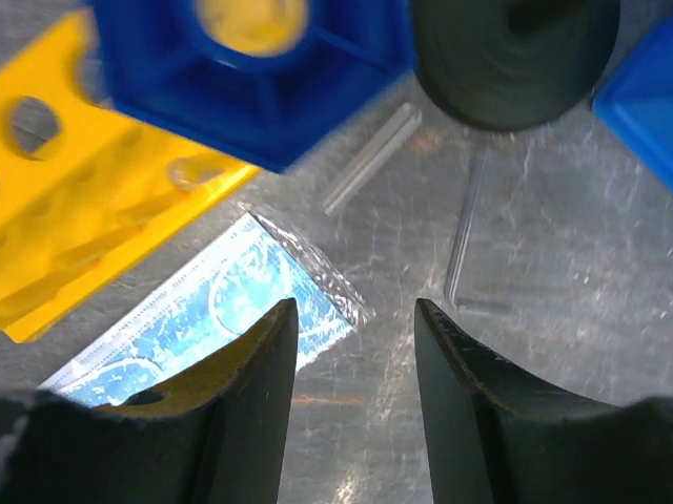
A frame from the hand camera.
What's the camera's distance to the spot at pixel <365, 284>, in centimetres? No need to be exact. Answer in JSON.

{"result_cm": 27}

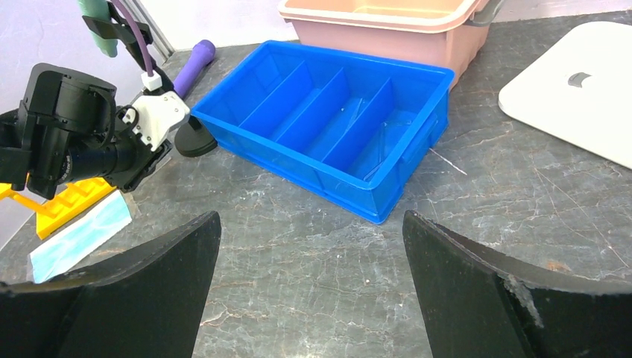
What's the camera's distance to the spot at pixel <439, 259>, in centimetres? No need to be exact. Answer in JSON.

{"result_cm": 11}

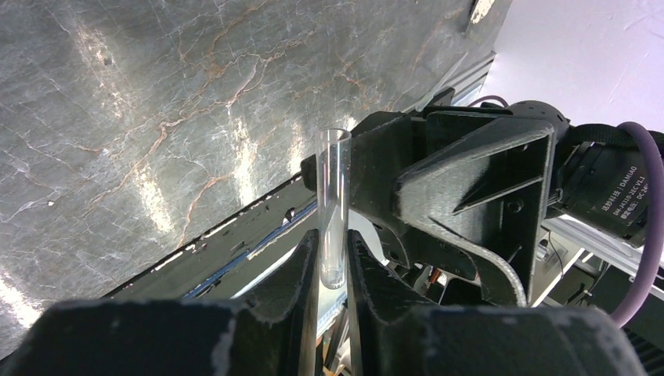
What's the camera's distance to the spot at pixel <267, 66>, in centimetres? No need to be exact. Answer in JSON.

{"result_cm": 24}

